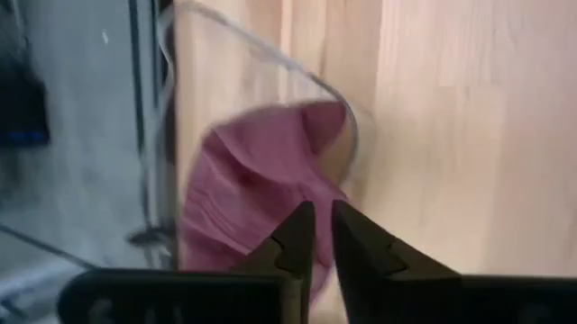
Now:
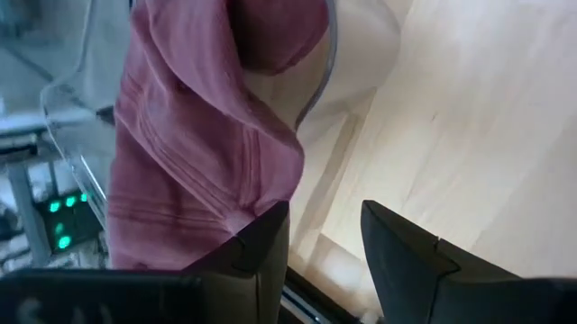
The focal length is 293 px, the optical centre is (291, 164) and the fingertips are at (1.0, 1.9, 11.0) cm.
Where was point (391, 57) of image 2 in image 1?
[373, 136]
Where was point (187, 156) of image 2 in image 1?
[260, 229]
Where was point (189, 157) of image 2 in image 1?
[262, 230]
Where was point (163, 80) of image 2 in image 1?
[231, 180]
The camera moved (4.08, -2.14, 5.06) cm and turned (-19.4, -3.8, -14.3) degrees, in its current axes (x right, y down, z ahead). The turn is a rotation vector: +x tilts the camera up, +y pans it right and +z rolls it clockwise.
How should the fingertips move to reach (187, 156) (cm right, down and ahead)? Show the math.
Same point in image 1: (260, 229)
Lens distortion: small
With the camera's turn undone = (260, 229) rotated by (19.4, 3.8, 14.3) degrees = (277, 122)
Shift in x = 277 - 187 = 90 px
Pixels from centre = 277 - 291 = -14 px
Depth = (focal length * move right - pixels from centre * move ahead) / shift = (293 * 4.08 - (-14) * 5.06) / 90 = (1195.44 - (-70.84)) / 90 = 1266.28 / 90 = 14.1 cm
Right of the camera = (x - centre x) * depth / focal length = (187 - 291) * 14.1 / 293 = -5.0 cm
Down from the camera = (y - centre y) * depth / focal length = (156 - 164) * 14.1 / 293 = -0.4 cm
From the fingertips = (right, down, depth) - fingertips = (-5.0, -0.4, 14.1) - (1.0, 1.9, 11.0) = (-6.0, -2.3, 3.1) cm
Between the fingers? no
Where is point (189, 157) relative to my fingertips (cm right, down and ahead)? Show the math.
Same point in image 1: (262, 230)
Lens distortion: small
With the camera's turn undone = (262, 230) rotated by (19.4, 3.8, 14.3) degrees = (279, 124)
Shift in x = 279 - 189 = 90 px
Pixels from centre = 279 - 291 = -12 px
Depth = (focal length * move right - pixels from centre * move ahead) / shift = (293 * 4.08 - (-12) * 5.06) / 90 = (1195.44 - (-60.72)) / 90 = 1256.16 / 90 = 14.0 cm
Right of the camera = (x - centre x) * depth / focal length = (189 - 291) * 14.0 / 293 = -4.9 cm
Down from the camera = (y - centre y) * depth / focal length = (157 - 164) * 14.0 / 293 = -0.3 cm
From the fingertips = (right, down, depth) - fingertips = (-4.9, -0.3, 14.0) - (1.0, 1.9, 11.0) = (-5.9, -2.2, 3.0) cm
Between the fingers? no
